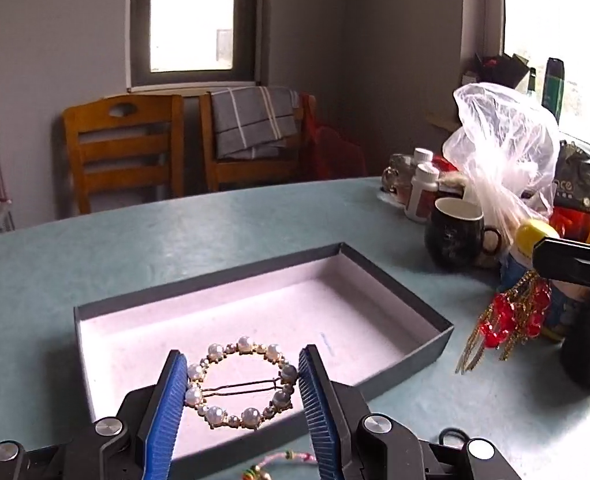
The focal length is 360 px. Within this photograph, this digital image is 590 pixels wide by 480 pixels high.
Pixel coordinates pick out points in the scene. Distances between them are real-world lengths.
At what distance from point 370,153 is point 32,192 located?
131.9 centimetres

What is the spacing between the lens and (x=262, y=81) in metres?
1.359

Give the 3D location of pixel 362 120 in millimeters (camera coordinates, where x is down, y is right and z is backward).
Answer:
(-495, 289, -1404)

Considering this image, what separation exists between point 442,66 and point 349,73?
0.515 metres

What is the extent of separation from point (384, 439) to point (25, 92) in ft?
4.435

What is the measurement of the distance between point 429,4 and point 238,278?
115.3cm

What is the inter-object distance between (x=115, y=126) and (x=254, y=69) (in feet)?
2.066

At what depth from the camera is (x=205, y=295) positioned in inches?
13.10

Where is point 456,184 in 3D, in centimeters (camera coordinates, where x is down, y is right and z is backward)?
(-9.5, 26.9, -54.3)

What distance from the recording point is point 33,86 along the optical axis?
88.9 cm

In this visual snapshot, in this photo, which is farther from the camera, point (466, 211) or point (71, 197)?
point (71, 197)

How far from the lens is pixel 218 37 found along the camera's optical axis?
4.121ft

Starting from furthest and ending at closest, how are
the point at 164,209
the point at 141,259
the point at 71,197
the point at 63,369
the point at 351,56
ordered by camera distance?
the point at 351,56 → the point at 71,197 → the point at 164,209 → the point at 141,259 → the point at 63,369

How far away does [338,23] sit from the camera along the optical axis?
133.4 centimetres

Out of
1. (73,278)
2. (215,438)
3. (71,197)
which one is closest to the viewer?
(215,438)

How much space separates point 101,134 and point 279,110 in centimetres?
63.1

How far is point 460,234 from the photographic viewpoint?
43.1 cm

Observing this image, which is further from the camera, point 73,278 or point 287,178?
point 287,178

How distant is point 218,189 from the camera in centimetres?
121.7

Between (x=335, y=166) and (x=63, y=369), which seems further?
(x=335, y=166)

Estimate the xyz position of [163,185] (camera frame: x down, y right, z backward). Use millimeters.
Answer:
(-206, -475, -1233)

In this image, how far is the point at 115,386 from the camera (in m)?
0.240

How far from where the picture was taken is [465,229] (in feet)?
1.405
